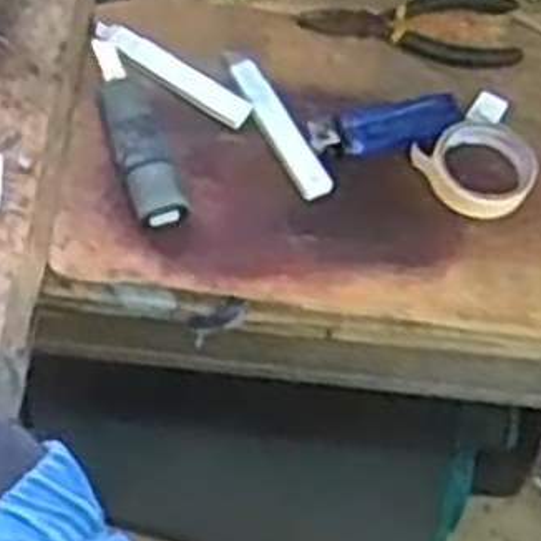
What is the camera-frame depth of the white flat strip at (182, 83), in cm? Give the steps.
Edges: (95, 28), (248, 119)
True size parallel to the image plane ≈ 9.3 cm
Size in the image = √((248 − 95)² + (119 − 28)²) = 178 px
Focal length ≈ 1240 px
Depth = focal length × true size / size in the image = 1240 × 9.3 / 178 = 64.8 cm
